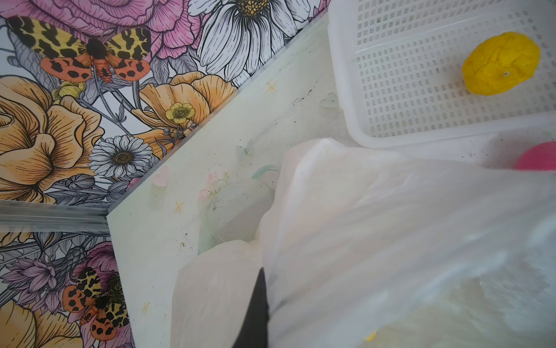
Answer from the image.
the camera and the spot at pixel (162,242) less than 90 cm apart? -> yes
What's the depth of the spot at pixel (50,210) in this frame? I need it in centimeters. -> about 43.8 cm
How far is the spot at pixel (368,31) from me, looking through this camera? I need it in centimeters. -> about 36.0 cm
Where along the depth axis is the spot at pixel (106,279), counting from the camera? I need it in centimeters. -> about 47.4 cm
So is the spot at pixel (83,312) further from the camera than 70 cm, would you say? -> no
